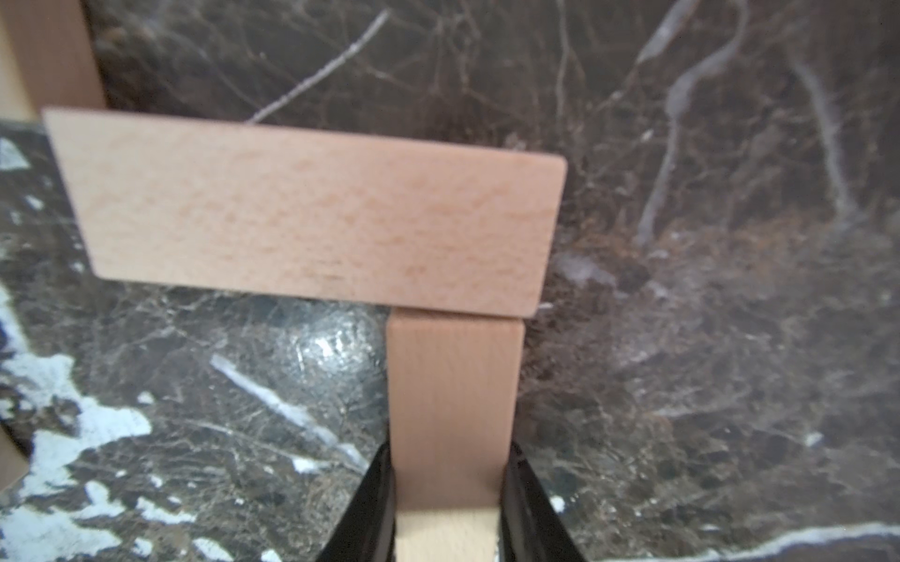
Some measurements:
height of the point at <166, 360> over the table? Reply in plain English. Its height is 0.0 centimeters.
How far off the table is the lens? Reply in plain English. It's 7.2 centimeters up.
